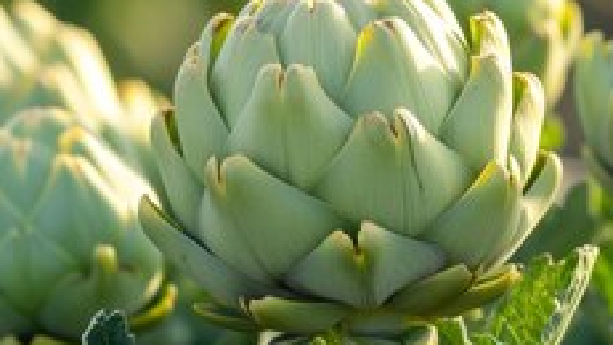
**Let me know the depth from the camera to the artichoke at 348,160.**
41.6 inches

